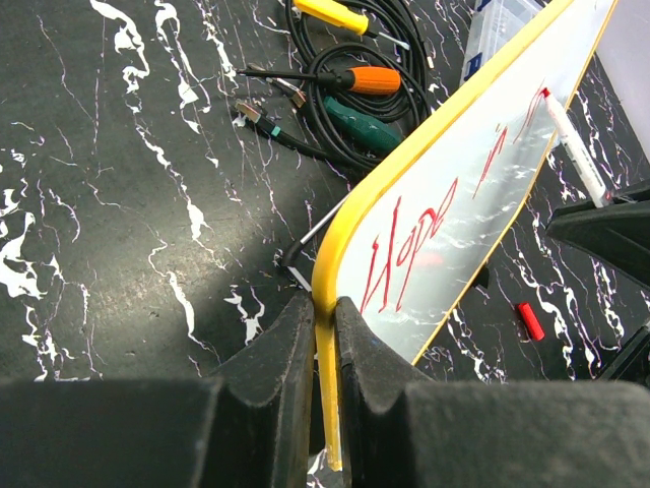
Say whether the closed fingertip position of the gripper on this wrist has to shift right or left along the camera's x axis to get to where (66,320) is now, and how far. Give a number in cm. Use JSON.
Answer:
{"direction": "left", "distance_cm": 17.2}

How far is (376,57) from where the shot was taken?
0.46 m

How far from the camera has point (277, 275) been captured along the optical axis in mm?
368

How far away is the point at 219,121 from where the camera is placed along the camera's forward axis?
0.38 meters

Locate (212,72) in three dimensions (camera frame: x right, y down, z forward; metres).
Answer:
(-0.098, -0.149, 0.384)

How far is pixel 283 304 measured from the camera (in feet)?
1.20

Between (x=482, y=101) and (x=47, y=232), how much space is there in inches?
11.30

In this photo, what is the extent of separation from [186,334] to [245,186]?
130mm

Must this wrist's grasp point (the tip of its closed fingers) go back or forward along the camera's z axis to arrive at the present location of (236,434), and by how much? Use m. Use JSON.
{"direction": "back", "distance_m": 0.112}

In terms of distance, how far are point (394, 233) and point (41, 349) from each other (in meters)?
0.25

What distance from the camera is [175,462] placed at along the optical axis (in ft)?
0.10

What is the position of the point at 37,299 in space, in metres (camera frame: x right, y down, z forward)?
(-0.189, 0.036, 0.287)

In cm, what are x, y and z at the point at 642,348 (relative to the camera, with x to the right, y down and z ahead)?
(40.9, 13.4, 55.3)

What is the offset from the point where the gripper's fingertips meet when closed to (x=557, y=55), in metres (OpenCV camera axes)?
(0.120, -0.116, 0.073)

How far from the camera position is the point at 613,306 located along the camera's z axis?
0.57 m

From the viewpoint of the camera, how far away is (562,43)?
8.52 inches

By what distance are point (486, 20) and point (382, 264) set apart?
19.28 inches

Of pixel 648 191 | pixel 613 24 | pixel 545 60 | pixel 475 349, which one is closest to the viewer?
pixel 545 60

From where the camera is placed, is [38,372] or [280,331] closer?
[280,331]

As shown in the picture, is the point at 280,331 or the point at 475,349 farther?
the point at 475,349

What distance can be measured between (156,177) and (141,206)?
0.03m

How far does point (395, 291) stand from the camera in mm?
199

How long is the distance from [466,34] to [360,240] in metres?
0.54

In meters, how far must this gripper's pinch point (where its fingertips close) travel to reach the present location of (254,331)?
0.21

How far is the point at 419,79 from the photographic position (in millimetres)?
488

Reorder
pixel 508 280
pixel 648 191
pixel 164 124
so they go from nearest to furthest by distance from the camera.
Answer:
pixel 648 191
pixel 164 124
pixel 508 280

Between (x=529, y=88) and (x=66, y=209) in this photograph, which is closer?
(x=529, y=88)
